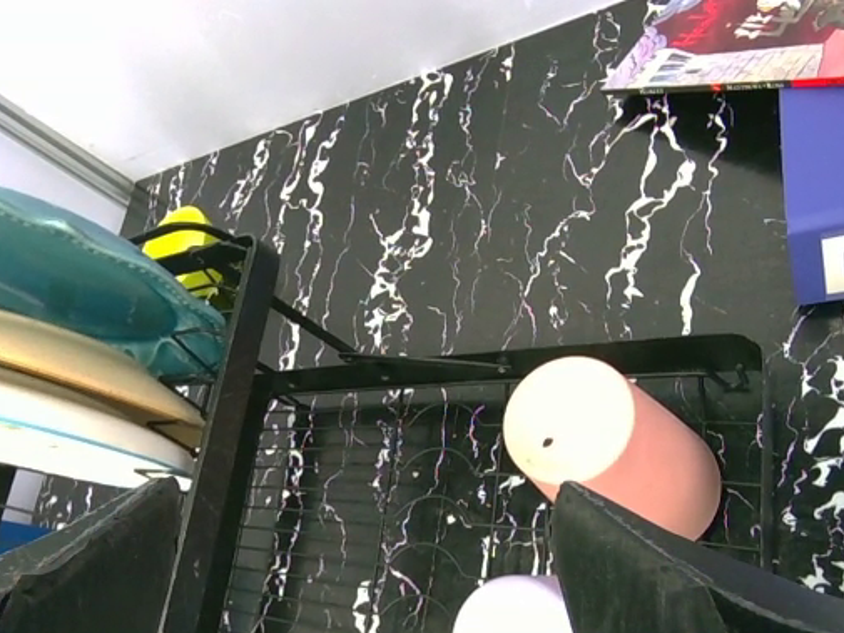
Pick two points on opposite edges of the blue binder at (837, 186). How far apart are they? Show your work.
Real size ≈ 11.7 cm
Edge pixels: (837, 87), (837, 298)
Size in pixels = 298 − 87 = 211 px
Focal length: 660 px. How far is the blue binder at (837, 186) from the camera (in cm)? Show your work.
Distance = focal length × real size / size in pixels = 660 × 11.7 / 211 = 36.6 cm
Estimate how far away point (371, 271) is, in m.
0.61
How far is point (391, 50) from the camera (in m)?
0.65
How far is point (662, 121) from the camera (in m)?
0.49
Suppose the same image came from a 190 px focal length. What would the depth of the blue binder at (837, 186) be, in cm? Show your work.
Distance = focal length × real size / size in pixels = 190 × 11.7 / 211 = 10.5 cm
